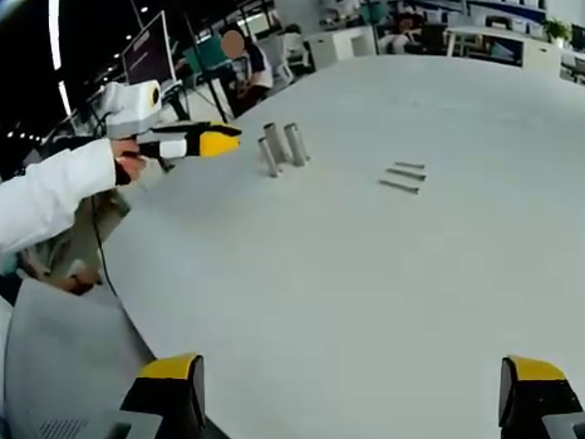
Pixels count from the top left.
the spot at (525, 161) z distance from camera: 25.4 centimeters.
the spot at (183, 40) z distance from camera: 160.5 centimeters.
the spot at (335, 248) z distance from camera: 26.0 centimeters.
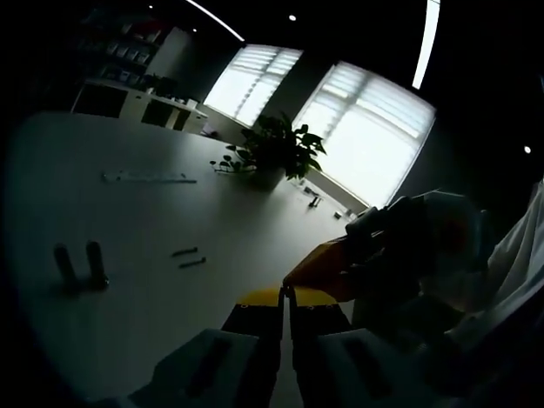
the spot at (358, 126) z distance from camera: 219.0 centimeters.
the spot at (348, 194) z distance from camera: 228.6 centimeters.
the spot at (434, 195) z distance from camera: 10.5 centimeters.
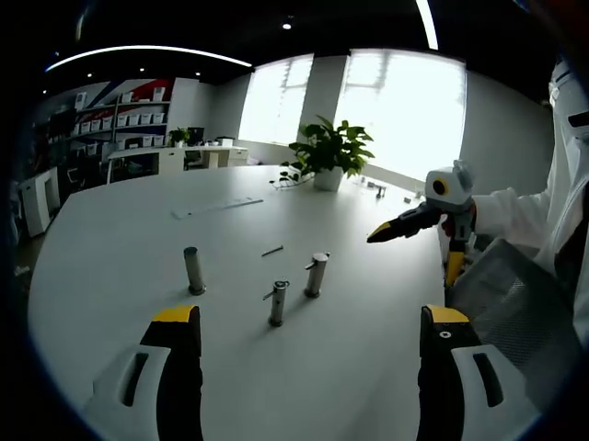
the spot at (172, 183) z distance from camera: 65.0 centimeters.
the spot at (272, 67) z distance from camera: 302.8 centimeters.
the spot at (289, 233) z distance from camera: 44.3 centimeters.
